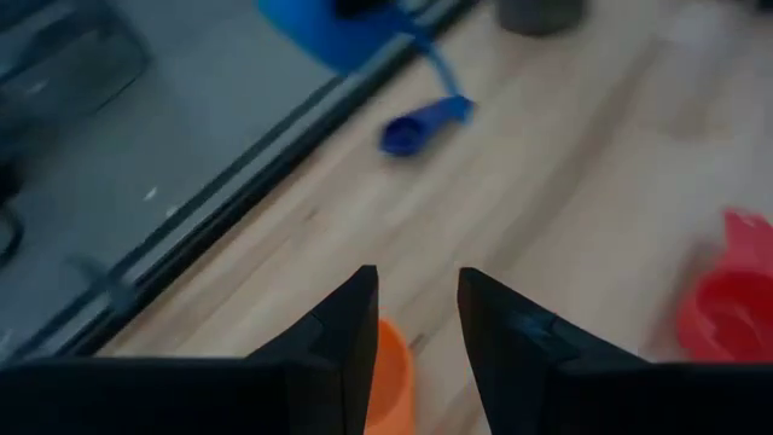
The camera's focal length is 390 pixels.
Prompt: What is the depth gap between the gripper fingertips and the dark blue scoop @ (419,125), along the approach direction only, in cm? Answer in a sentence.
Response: For the fingertips to be even with the dark blue scoop @ (419,125), the arm must advance 36.3 cm.

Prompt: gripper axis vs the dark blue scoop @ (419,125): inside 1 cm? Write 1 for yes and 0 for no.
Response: 0

